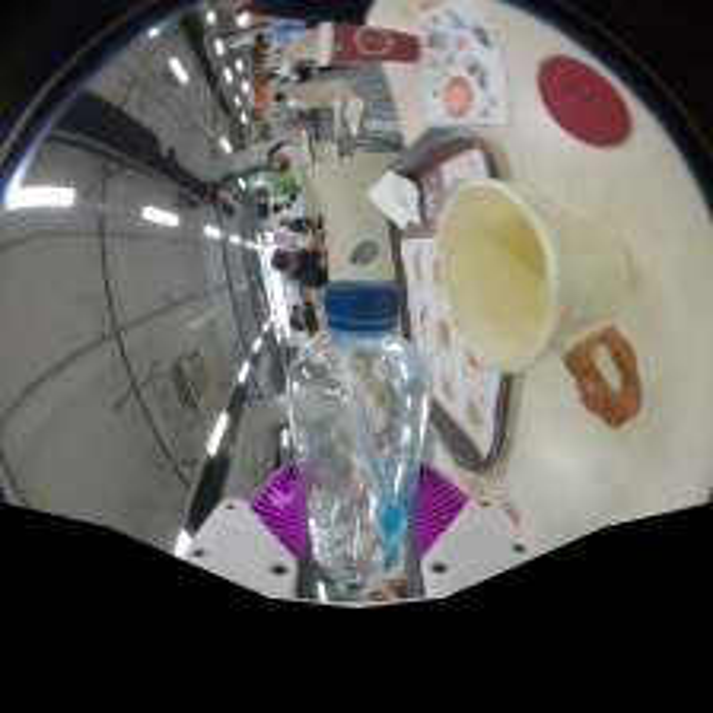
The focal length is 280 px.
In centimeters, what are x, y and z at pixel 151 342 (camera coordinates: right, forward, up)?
(-320.2, 341.0, 19.8)

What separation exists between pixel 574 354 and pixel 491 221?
8.6cm

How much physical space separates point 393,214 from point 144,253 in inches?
185.01

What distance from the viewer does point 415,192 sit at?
326 millimetres

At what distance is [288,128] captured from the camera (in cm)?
449.4

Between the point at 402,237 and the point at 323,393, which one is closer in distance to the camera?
the point at 323,393

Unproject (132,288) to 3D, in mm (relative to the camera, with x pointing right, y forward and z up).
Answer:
(-3326, 2952, 984)

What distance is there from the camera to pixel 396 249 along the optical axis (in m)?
0.47

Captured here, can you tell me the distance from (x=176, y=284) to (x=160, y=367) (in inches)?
66.55

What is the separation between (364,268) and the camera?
58.3 centimetres

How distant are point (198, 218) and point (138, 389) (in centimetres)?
451.5

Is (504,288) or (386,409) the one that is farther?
(504,288)

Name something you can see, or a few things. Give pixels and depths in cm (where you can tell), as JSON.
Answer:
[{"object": "blue cap", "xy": [364, 307]}, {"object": "pale yellow cup", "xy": [523, 262], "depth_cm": 14.8}, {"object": "red round disc", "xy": [577, 90]}, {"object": "pale table", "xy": [622, 447]}, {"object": "brown tray", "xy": [431, 176], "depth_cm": 29.3}, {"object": "clear plastic water bottle", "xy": [361, 440]}]

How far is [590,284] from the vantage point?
0.08 m

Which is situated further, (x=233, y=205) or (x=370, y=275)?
(x=233, y=205)

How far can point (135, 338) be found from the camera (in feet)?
9.85

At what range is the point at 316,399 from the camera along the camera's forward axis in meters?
0.09

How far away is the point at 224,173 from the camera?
494.9 cm
